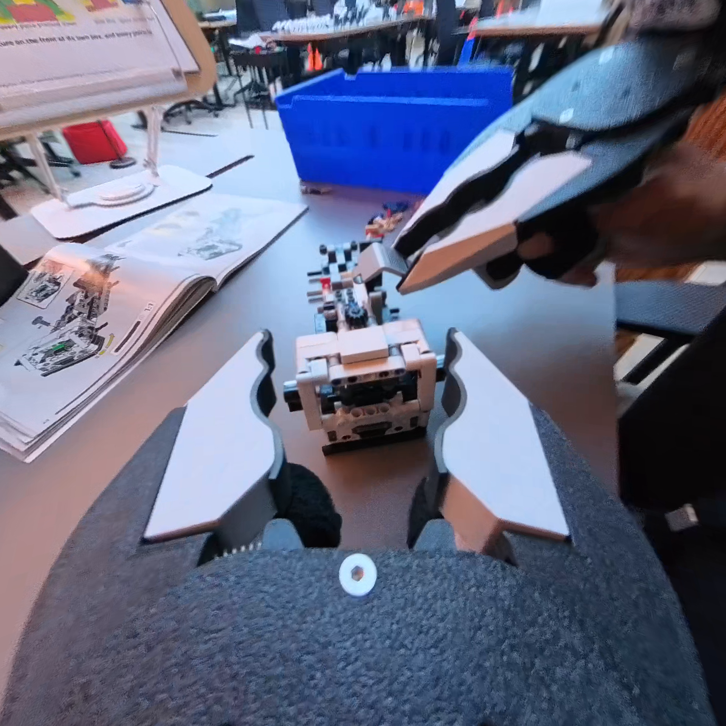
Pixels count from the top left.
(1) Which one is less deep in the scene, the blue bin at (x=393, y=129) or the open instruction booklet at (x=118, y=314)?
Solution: The open instruction booklet
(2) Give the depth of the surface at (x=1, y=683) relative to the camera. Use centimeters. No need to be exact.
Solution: 13cm
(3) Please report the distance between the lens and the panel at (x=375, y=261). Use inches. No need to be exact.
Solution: 7in
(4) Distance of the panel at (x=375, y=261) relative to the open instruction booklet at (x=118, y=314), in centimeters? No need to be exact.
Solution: 24cm
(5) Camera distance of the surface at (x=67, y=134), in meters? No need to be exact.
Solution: 2.82m
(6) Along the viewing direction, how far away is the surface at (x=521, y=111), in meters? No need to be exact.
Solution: 0.18m
